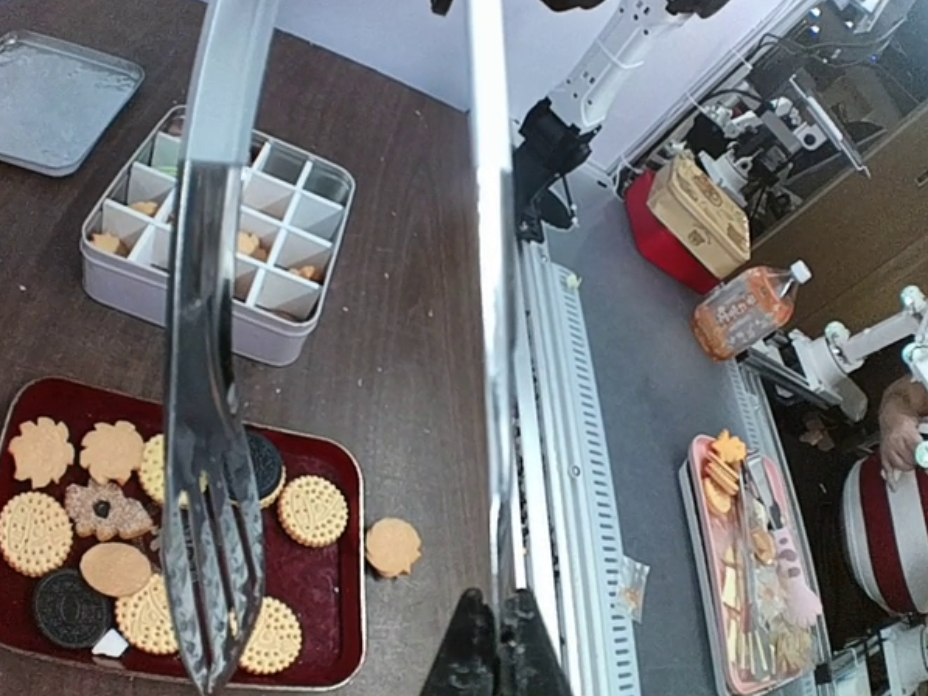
Operator: If the brown cookie at (112, 446) were pushed a little toward the right edge of the frame, would it get farther from the centre? Format: JSON
Robot: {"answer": "no"}
Operator: Does a rightward nudge carry the flower-shaped cookie at (101, 513) toward the centre or away from the centre of the image? Format: JSON
Robot: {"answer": "toward the centre"}
